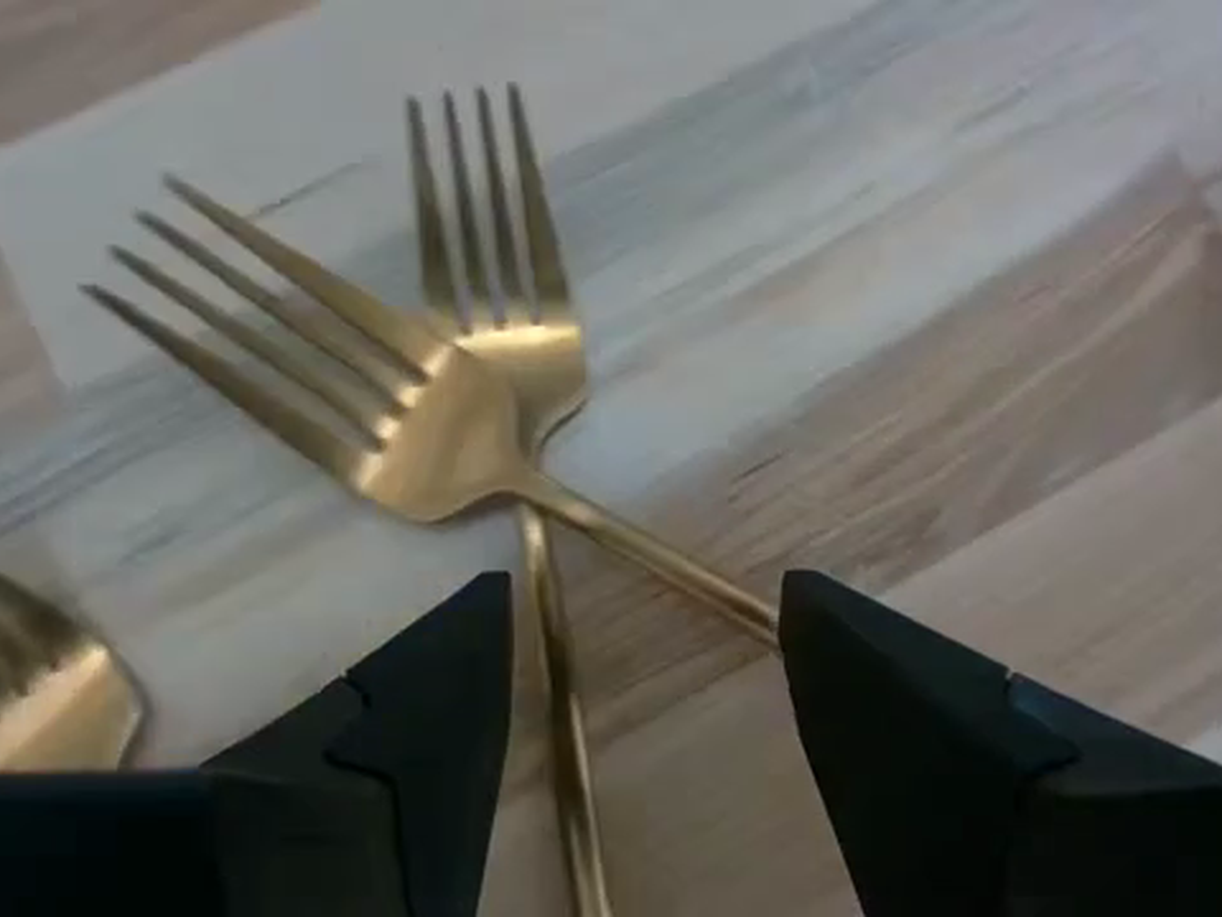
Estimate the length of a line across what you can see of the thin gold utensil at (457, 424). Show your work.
Physical size ≈ 2.8 cm
Edge pixels: (397, 512), (496, 369)
Size in the image = √((496 - 397)² + (512 - 369)²) = 174 px
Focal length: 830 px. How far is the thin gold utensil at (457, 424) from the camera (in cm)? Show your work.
Depth = focal length · physical size / size in the image = 830 · 2.8 / 174 = 13.4 cm
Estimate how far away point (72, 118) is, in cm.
13.9
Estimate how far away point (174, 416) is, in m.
0.13
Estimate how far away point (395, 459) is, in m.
0.13
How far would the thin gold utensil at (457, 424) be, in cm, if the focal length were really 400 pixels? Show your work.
Depth = focal length · physical size / size in the image = 400 · 2.8 / 174 = 6.4 cm
